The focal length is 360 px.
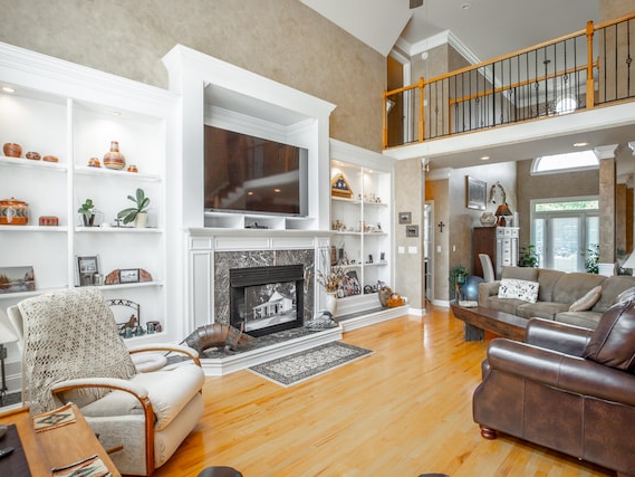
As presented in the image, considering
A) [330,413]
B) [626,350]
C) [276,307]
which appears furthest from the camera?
[276,307]

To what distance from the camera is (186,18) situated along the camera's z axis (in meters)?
4.09

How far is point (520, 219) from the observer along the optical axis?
10.9 m

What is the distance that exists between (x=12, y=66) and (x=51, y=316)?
2.29 meters

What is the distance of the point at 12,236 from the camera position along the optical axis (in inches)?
125

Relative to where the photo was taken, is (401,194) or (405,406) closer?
(405,406)

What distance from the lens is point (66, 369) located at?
2.06 meters

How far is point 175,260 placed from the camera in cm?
392

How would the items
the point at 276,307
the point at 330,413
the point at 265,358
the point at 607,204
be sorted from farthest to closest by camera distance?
the point at 607,204, the point at 276,307, the point at 265,358, the point at 330,413

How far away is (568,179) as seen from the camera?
10137 millimetres

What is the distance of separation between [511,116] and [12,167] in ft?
39.0

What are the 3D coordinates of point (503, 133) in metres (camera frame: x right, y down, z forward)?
(2.82, -1.59, 5.43)

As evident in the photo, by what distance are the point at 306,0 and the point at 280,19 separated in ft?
2.31

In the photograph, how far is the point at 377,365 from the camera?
12.7ft

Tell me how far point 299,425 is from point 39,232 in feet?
9.48

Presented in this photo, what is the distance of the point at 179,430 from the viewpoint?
2.22 m

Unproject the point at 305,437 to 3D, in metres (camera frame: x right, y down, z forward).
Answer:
(-0.09, 1.38, 2.50)

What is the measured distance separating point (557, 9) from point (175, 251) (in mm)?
8353

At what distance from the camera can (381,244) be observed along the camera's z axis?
22.6ft

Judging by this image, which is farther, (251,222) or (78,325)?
(251,222)

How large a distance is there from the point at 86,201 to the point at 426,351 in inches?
160

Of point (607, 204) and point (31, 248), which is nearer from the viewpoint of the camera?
point (31, 248)

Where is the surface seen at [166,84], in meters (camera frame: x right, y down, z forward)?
(-1.66, -1.69, 3.94)
